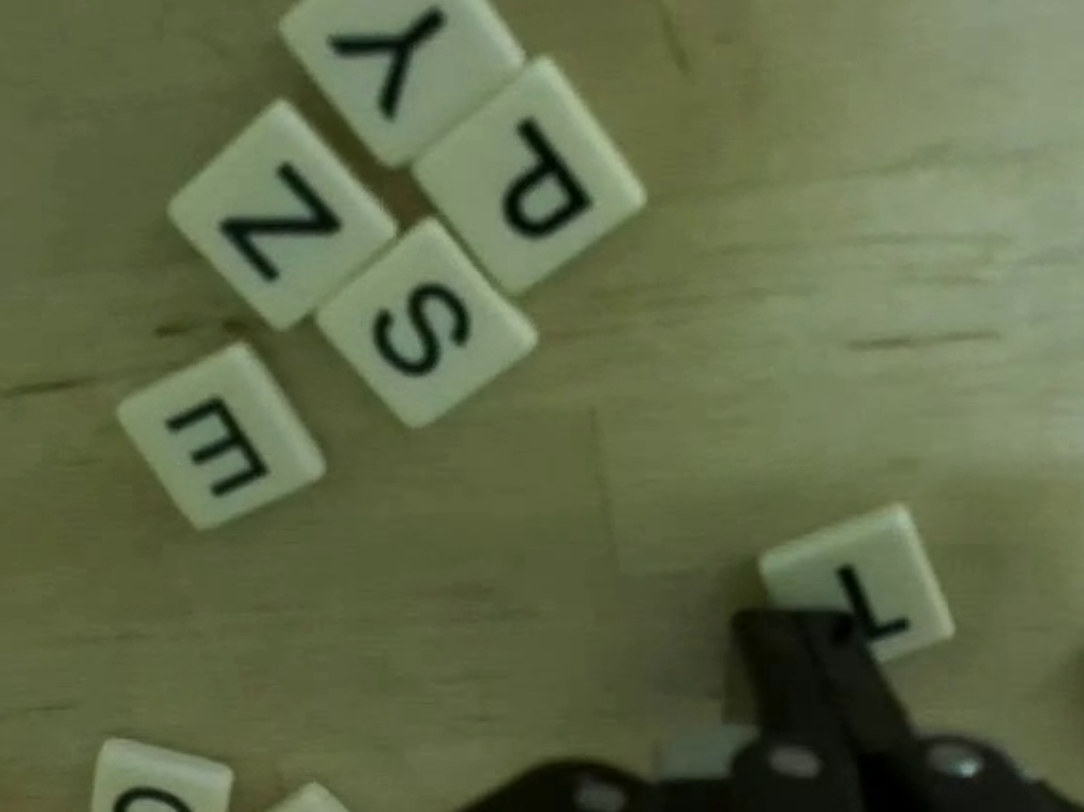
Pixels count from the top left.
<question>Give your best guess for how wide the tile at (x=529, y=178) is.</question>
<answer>My estimate is 1.9 cm.</answer>
